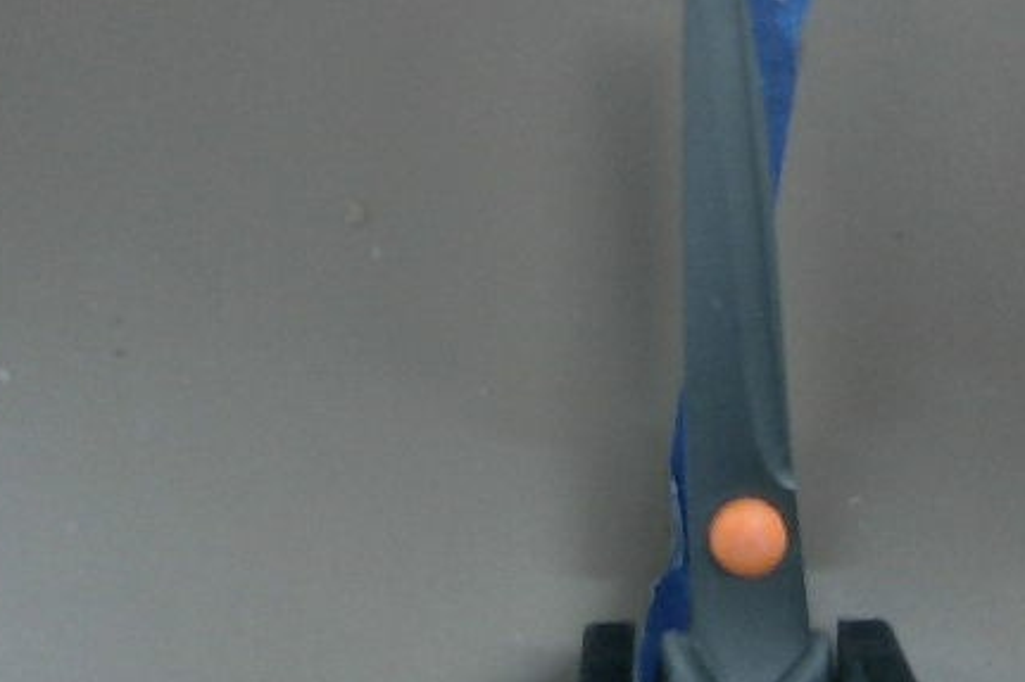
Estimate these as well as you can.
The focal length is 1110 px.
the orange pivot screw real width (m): 0.010
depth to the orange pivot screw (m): 0.143
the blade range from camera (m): 0.144
